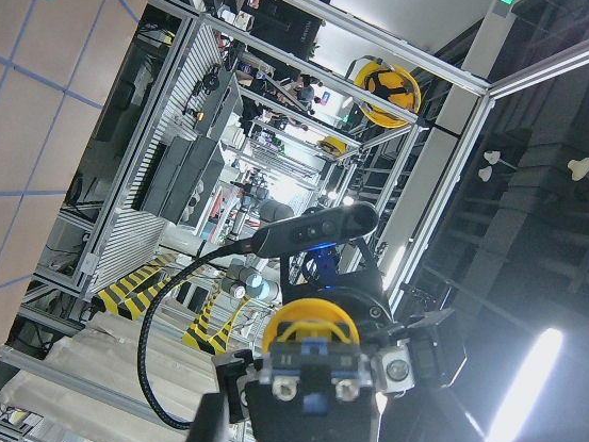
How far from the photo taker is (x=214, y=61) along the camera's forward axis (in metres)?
2.239

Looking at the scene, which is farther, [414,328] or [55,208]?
[55,208]

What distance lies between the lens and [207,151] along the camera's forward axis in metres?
2.175

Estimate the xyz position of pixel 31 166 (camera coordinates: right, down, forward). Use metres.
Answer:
(-0.562, -0.116, 1.050)

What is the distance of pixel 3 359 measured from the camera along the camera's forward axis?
1.360 m

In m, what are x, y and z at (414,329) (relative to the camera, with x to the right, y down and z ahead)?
(0.059, 0.054, 0.243)

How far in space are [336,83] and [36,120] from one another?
110.4 centimetres

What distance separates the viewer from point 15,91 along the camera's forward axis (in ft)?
2.863

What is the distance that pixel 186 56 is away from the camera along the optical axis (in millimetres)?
1836

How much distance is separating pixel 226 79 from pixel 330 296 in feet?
7.126

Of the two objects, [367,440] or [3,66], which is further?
[3,66]

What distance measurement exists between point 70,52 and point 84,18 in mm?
73

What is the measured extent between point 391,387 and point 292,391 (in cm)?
4.7

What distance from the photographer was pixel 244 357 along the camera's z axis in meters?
0.272

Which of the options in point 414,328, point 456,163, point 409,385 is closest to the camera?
point 409,385

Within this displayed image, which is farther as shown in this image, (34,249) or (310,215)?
(34,249)

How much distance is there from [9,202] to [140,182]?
39.53 inches

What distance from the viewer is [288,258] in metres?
0.340

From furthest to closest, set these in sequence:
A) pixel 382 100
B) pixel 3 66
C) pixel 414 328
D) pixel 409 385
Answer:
pixel 382 100 → pixel 3 66 → pixel 414 328 → pixel 409 385

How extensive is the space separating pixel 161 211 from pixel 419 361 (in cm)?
201.6

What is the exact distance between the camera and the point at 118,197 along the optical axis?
1.872m

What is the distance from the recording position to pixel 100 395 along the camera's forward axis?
1526 mm

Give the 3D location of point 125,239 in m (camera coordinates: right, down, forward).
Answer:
(-0.771, 0.083, 2.238)
